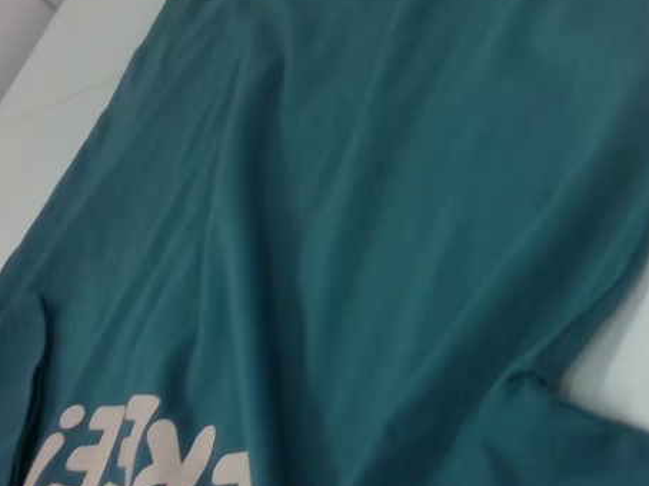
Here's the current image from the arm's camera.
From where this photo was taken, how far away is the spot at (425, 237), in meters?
The camera is 0.338 meters from the spot at (425, 237).

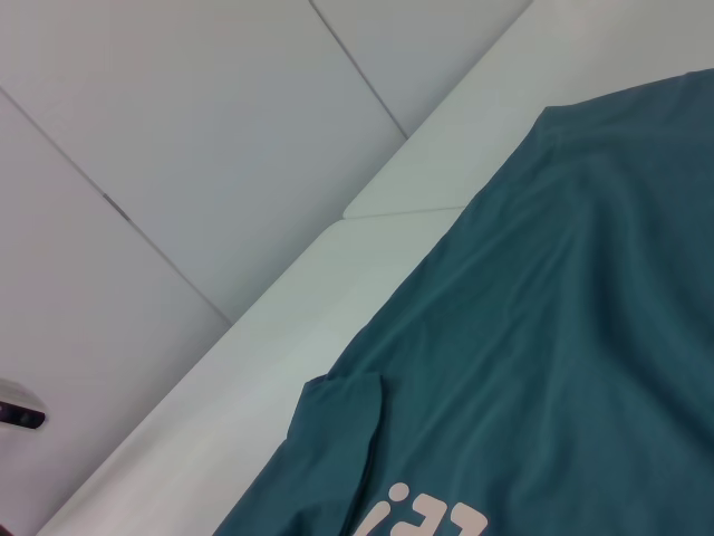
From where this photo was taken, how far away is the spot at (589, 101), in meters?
The camera is 0.708 meters from the spot at (589, 101).

